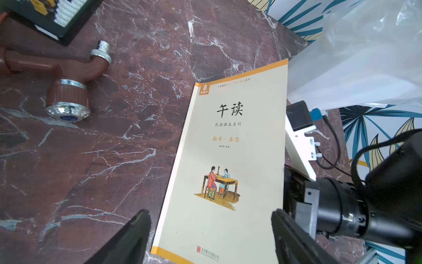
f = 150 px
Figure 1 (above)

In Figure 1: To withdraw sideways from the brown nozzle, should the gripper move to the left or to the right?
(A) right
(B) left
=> (A) right
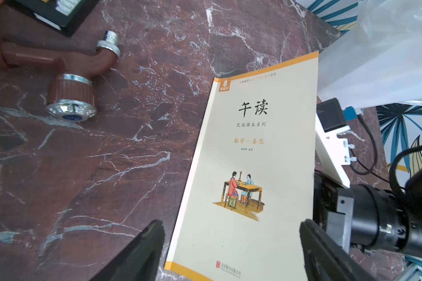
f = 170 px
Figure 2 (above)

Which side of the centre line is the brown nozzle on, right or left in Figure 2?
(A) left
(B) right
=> (A) left
